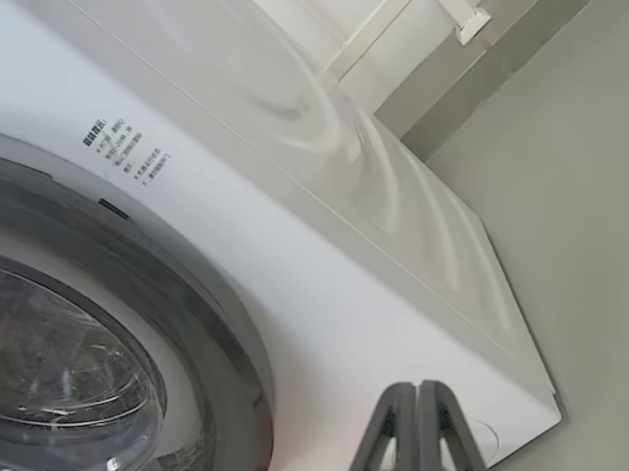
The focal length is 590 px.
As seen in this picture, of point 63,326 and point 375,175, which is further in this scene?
point 375,175

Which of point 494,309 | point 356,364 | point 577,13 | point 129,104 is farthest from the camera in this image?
point 577,13

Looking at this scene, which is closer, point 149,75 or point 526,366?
point 149,75

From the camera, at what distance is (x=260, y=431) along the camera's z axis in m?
0.498

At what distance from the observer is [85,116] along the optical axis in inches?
16.36

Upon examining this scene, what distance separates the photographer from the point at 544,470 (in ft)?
1.865

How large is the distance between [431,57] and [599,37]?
0.436m

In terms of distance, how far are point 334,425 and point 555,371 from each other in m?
0.279

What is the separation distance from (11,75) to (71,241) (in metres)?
0.103

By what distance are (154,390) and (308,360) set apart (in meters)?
0.133

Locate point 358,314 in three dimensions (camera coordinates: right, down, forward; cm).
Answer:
(3.6, 6.5, 48.8)

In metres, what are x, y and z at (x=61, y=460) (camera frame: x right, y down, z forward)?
(-0.270, 0.240, 0.629)

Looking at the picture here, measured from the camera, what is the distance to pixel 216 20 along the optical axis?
643 mm

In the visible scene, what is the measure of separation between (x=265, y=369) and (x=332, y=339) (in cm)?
6.2

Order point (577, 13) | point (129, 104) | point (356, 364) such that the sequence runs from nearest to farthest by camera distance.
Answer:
point (129, 104) < point (356, 364) < point (577, 13)

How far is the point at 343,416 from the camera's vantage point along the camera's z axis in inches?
21.62

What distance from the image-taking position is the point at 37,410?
24.25 inches

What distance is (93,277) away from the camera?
423mm

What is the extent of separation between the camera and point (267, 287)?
1.565 feet

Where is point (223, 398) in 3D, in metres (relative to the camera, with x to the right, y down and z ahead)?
(-0.075, 0.134, 0.479)

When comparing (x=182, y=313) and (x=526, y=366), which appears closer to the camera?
(x=182, y=313)

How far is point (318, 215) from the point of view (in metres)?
0.477

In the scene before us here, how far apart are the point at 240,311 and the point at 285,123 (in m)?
0.192
